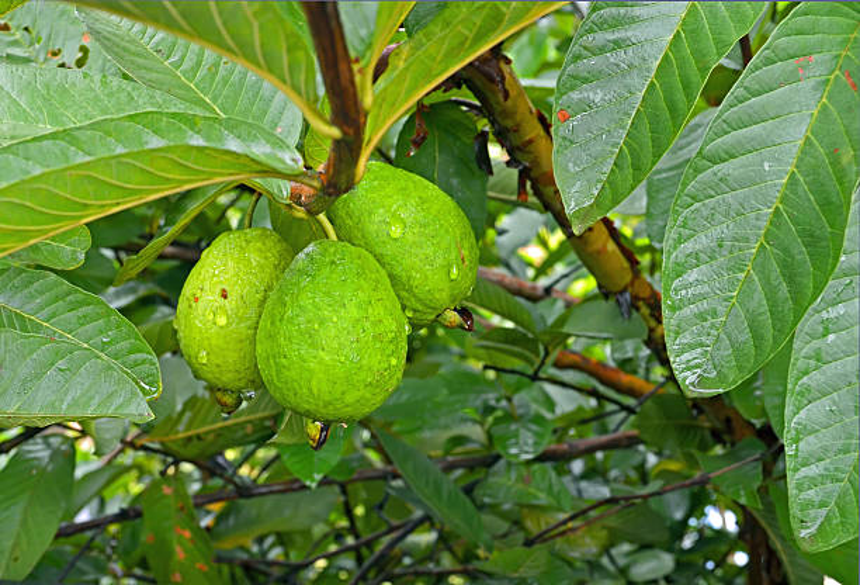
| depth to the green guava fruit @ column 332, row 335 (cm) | 46.4 |
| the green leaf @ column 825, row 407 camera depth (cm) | 47.9 |
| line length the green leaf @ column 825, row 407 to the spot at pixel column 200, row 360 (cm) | 23.8 |
